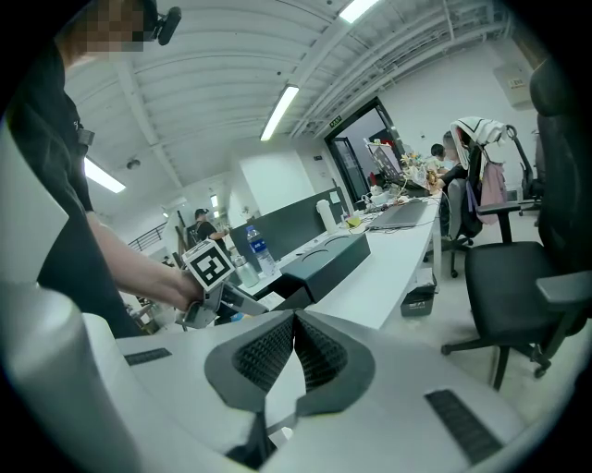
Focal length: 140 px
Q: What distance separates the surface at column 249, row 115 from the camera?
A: 1.86 meters
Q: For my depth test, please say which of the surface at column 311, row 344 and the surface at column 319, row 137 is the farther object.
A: the surface at column 319, row 137
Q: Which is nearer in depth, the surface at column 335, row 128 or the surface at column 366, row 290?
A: the surface at column 366, row 290
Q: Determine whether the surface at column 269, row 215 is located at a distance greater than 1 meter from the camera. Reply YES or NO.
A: NO
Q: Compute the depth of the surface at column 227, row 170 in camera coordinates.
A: 3.07 meters
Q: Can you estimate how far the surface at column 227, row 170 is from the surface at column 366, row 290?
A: 3.82 meters
